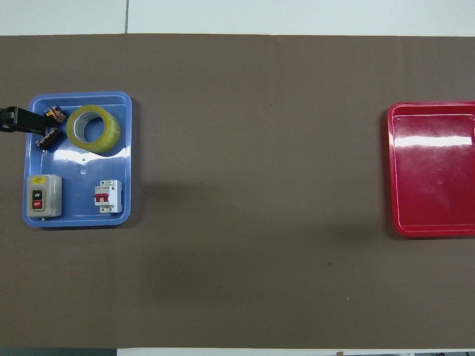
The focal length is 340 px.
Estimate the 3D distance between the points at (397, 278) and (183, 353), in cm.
55.0
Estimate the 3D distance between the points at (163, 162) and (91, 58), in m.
0.339
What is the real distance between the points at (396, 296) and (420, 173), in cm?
30.9
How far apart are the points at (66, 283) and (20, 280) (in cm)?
11.7
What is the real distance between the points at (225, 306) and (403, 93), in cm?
70.0
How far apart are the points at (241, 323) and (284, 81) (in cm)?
61.8
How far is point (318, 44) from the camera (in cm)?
89.1
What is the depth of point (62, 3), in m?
0.919
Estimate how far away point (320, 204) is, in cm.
84.8
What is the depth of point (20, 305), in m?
0.815
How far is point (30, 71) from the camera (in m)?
0.886
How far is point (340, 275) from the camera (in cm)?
83.2
